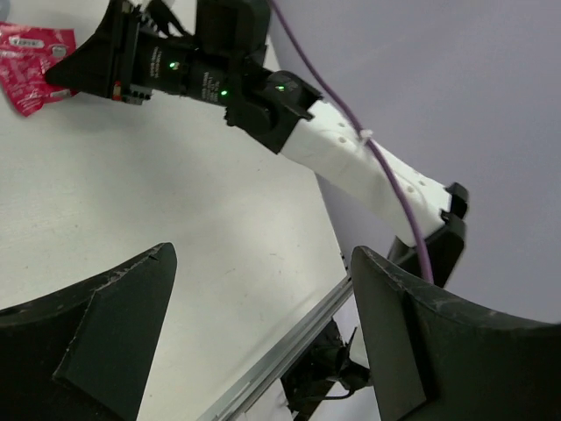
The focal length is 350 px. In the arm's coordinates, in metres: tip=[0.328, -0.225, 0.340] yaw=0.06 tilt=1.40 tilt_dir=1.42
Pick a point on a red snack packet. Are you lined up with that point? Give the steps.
Red snack packet: at (30, 50)
Spot straight below the gripper: (24, 313)
Error right in the picture: about -0.073 m
Error up in the picture: about 0.276 m
Picture right, in the arm's axes = (cos(yaw), sin(yaw)) = (cos(0.06), sin(0.06)) = (0.998, 0.060)
Picture up, in the arm's axes = (-sin(yaw), cos(yaw)) = (-0.060, 0.998)
Move = error right * picture right + error up * picture up = -0.073 * (0.998, 0.060) + 0.276 * (-0.060, 0.998) = (-0.089, 0.271) m
New position = tip + move = (0.328, -0.225) + (-0.089, 0.271) = (0.239, 0.046) m
Length of the move = sqrt((-0.089)^2 + 0.271^2) = 0.285 m
Lined up (within 0.02 m)? 0.285 >= 0.02, so no
